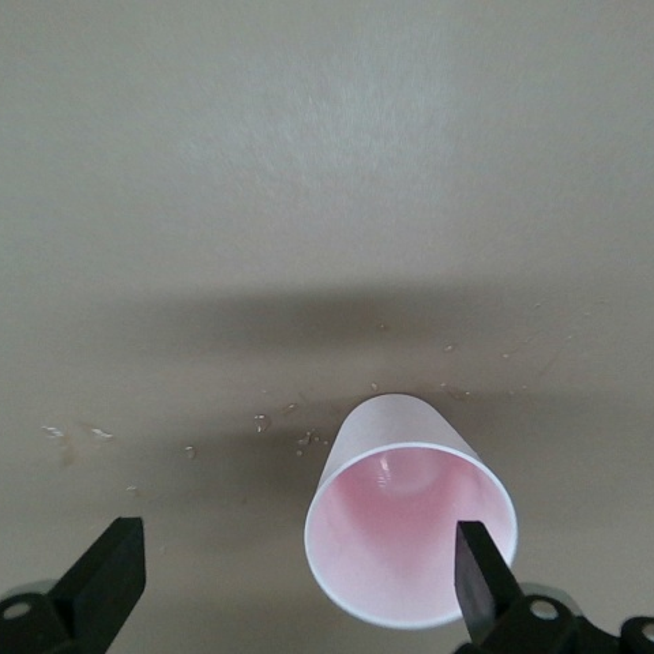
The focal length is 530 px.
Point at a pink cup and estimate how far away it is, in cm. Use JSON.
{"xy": [402, 477], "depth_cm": 27.1}
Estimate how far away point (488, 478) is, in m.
0.205
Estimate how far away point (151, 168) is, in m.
0.241
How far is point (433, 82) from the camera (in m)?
0.233
